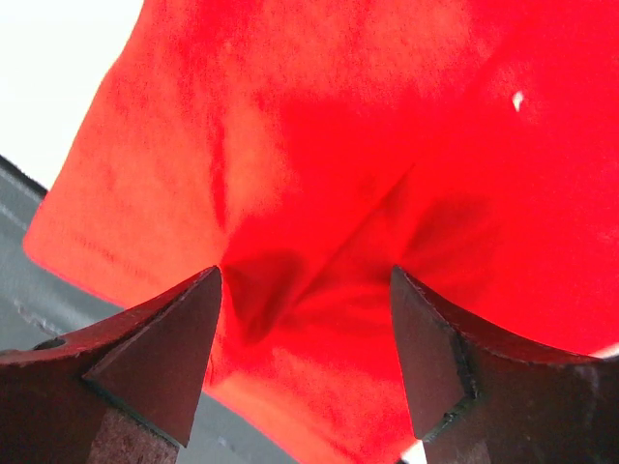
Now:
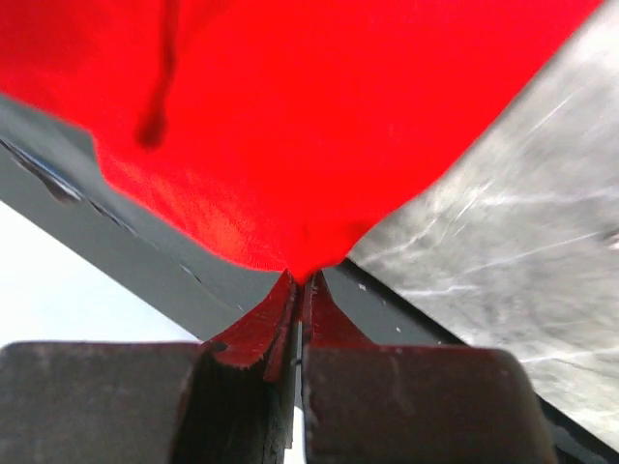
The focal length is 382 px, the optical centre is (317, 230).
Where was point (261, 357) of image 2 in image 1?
on the gripper
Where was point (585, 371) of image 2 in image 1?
out of view
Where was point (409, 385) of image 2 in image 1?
on the gripper
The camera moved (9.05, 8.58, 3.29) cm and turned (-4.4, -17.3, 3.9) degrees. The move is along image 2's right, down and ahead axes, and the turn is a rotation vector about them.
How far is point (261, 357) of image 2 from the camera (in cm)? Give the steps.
Same point in image 1: it moves with the camera, so can't triangulate
Estimated depth: about 6.4 cm
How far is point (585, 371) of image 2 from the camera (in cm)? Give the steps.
Same point in image 1: out of view, so can't triangulate
Estimated depth: about 14.9 cm
